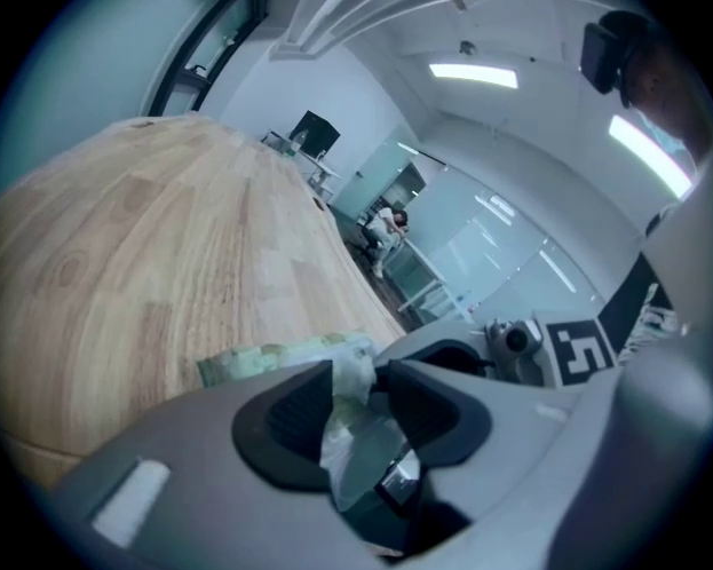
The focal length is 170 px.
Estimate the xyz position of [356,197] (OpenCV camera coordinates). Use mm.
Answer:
(0, -2098, 3832)

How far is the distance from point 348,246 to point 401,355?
9.638 ft

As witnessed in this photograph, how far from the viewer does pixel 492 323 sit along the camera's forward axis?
5.06 inches

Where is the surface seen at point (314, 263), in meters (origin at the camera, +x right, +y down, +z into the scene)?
(-0.084, -0.042, 0.334)

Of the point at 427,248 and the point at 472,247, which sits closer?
the point at 472,247

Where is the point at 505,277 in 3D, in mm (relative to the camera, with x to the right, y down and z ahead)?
(2343, -93, 2221)

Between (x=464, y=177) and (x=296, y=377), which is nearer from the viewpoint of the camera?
(x=296, y=377)

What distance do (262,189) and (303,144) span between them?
7.422 ft

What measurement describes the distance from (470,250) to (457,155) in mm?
2171

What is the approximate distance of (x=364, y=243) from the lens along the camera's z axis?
3.402m

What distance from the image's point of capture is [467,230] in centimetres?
266.2

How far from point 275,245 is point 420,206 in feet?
12.114

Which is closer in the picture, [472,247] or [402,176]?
[472,247]

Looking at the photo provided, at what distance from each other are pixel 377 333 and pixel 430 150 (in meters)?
4.644

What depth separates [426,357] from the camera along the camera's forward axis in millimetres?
123

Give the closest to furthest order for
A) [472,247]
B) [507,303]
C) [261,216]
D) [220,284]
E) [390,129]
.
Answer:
[220,284], [261,216], [507,303], [472,247], [390,129]

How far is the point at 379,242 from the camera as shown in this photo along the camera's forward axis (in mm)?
2462

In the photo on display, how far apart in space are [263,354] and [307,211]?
51.0 cm

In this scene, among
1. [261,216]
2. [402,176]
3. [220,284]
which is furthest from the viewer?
[402,176]

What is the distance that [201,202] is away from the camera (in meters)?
0.215

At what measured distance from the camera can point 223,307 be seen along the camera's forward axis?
15.5cm

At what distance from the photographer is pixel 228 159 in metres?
0.375

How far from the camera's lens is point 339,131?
254.9 centimetres
